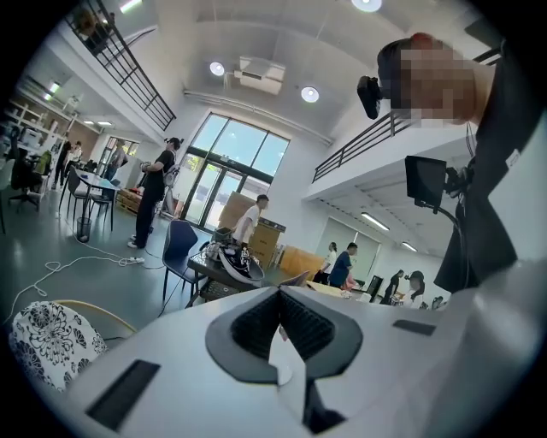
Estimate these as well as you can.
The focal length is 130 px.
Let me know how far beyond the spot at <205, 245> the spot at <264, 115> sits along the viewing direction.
2.56 metres.
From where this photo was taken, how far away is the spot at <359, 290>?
3.90 metres.
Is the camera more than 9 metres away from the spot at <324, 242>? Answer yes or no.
No.
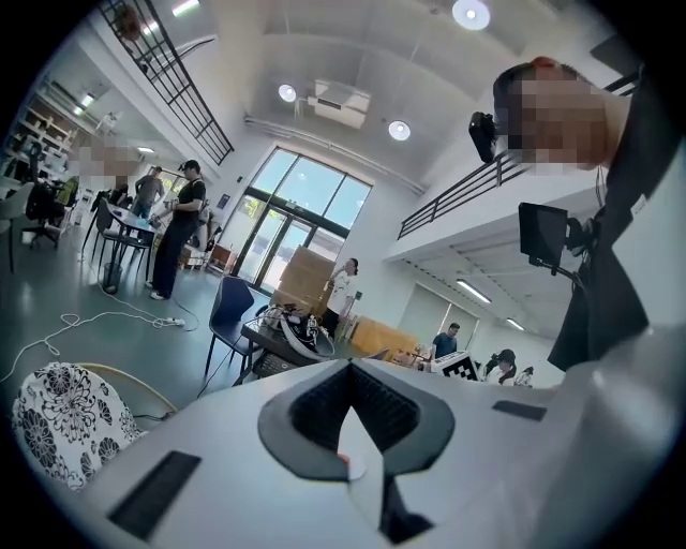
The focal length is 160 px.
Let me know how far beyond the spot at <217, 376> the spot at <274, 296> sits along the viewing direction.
1.40 metres.
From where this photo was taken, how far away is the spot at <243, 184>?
3.96 metres.
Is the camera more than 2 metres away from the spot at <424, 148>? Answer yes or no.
Yes.
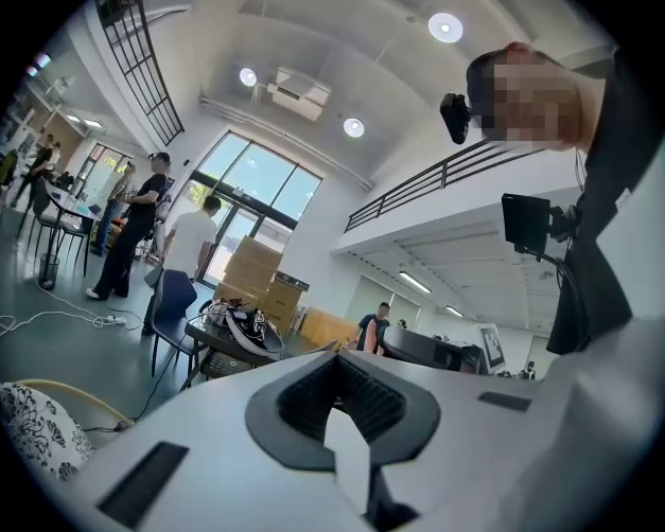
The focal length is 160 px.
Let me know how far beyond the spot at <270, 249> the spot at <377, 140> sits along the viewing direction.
1.00 metres.
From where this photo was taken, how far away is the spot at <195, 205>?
3.45 metres.
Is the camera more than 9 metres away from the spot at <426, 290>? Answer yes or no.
No.
